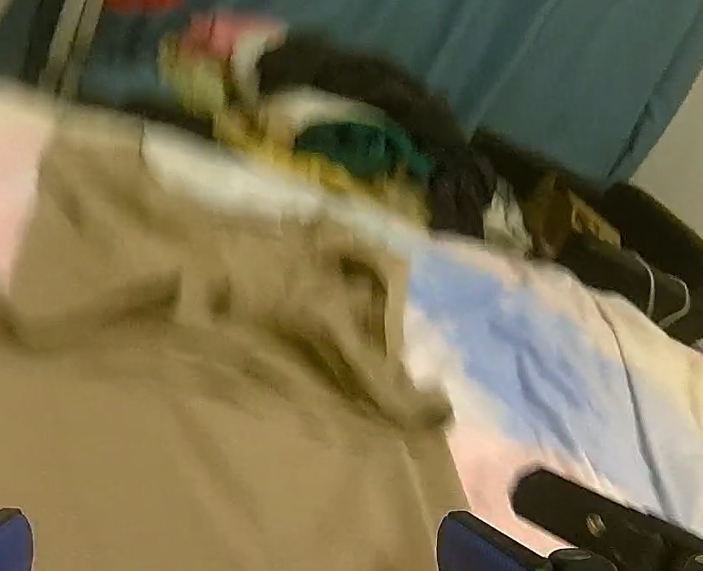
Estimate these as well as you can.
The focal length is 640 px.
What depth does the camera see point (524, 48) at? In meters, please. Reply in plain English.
The range from the camera to point (524, 48) is 1.68 m.
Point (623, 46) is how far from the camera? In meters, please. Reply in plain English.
The distance between the lens and point (623, 46) is 1.74 m.
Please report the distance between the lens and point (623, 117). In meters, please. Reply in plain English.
From the lens, point (623, 117) is about 1.89 m away.
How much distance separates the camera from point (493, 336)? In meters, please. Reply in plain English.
Point (493, 336) lies at roughly 0.57 m from the camera.
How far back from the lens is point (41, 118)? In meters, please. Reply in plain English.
The camera sees point (41, 118) at a depth of 0.46 m.
